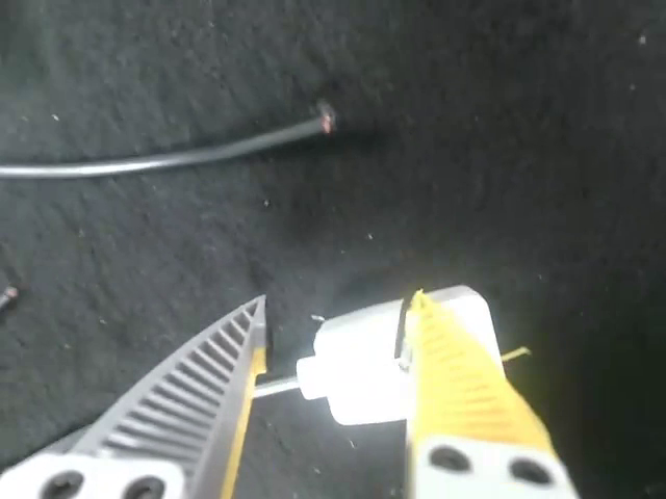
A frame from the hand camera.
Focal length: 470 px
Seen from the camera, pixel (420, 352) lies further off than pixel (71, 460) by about three centimetres.
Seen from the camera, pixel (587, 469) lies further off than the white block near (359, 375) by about two centimetres.
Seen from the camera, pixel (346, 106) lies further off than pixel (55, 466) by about seven centimetres.
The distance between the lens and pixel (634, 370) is fifteen centimetres.
